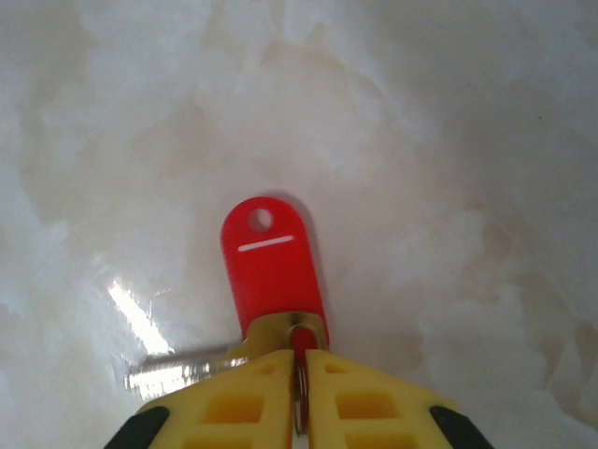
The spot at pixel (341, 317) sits 10 cm from the camera.
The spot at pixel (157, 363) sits 10 cm from the camera.
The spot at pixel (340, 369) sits 8 cm from the camera.
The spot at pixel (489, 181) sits 10 cm from the camera.
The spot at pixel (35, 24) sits 10 cm from the camera.
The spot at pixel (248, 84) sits 10 cm from the camera.
